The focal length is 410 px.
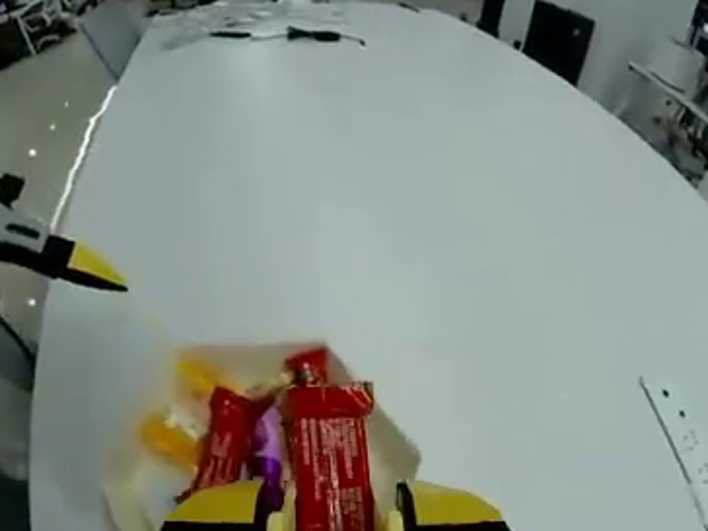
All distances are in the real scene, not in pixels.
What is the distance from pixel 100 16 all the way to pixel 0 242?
1.00 metres

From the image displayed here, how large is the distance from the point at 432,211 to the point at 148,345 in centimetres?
34.7

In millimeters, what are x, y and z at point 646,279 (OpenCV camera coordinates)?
(401, 9, 459)

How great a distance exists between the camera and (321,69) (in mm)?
802

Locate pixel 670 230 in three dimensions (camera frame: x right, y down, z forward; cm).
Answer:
(54.8, -7.5, 55.7)

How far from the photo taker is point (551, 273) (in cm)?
44.0

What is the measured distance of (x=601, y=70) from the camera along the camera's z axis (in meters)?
2.10

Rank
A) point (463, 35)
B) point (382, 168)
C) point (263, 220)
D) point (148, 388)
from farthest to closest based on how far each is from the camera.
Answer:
point (463, 35), point (382, 168), point (263, 220), point (148, 388)

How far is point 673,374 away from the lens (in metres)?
0.35

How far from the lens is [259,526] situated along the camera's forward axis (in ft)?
0.25

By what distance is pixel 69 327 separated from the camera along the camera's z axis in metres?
0.32

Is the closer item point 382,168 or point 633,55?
point 382,168

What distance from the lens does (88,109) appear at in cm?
260.7

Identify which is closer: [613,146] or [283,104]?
[283,104]

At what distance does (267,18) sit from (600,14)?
7.197ft

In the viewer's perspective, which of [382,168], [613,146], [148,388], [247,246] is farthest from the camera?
[613,146]

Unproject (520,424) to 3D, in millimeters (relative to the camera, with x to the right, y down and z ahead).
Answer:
(142, 132, 308)

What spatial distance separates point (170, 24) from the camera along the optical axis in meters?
1.11

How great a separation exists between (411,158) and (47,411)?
53.5 cm

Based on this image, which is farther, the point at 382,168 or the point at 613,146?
the point at 613,146

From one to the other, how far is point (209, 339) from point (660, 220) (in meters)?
0.72

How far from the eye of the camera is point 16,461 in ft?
0.74

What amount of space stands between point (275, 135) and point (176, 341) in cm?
36.4
